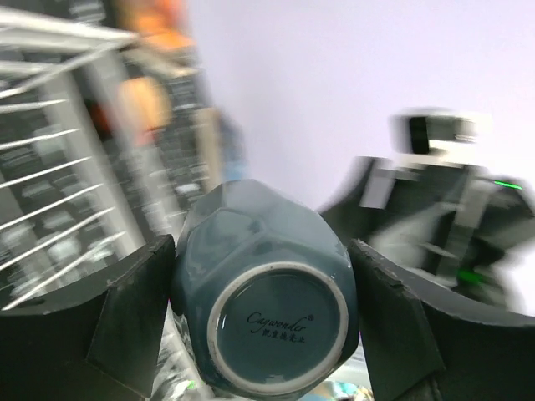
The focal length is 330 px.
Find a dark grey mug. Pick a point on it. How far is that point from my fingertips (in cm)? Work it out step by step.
Where the fingertips would meet: pixel (264, 245), depth ≈ 14.9 cm
Dark grey mug: pixel (264, 296), depth ≈ 10.2 cm
Ahead = object depth - fingertip depth = 10.2 - 14.9 = -4.7 cm
Right of the fingertips ≈ 0.1 cm
Down from the fingertips ≈ 1.0 cm
Total distance = √(ahead² + right² + down²) = √((-4.7)² + 0.1² + 1.0²) = 4.8 cm
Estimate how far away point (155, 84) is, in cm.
53.1
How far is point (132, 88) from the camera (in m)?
0.390
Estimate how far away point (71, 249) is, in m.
0.331
